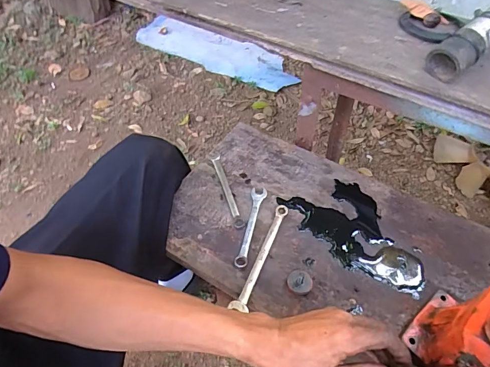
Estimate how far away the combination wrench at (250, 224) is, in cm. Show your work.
Edge pixels: (260, 187), (237, 267)
True size parallel to the image plane ≈ 13.0 cm
Size in the image = √((260 - 237)² + (267 - 187)²) = 83 px
Focal length ≈ 350 px
Distance from the camera = focal length · true size / size in the image = 350 · 13.0 / 83 = 54.8 cm
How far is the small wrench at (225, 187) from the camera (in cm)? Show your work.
Edge pixels: (215, 157), (240, 228)
True size parallel to the image plane ≈ 12.7 cm
Size in the image = √((240 - 215)² + (228 - 157)²) = 75 px
Distance from the camera = focal length · true size / size in the image = 350 · 12.7 / 75 = 59.3 cm
